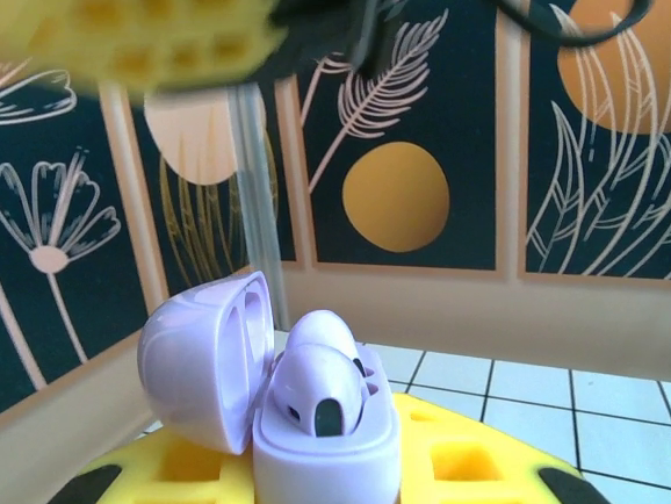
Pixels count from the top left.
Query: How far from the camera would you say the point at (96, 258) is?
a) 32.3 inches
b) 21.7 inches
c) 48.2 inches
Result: b)
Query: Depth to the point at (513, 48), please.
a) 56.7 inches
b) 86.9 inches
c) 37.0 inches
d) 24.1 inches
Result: d)
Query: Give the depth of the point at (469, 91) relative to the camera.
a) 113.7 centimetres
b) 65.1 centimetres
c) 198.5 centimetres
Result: b)
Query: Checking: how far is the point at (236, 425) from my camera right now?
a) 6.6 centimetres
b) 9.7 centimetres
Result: a)
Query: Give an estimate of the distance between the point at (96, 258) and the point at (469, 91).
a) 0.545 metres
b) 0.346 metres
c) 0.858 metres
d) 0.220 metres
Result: a)
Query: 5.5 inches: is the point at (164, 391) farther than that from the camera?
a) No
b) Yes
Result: a)
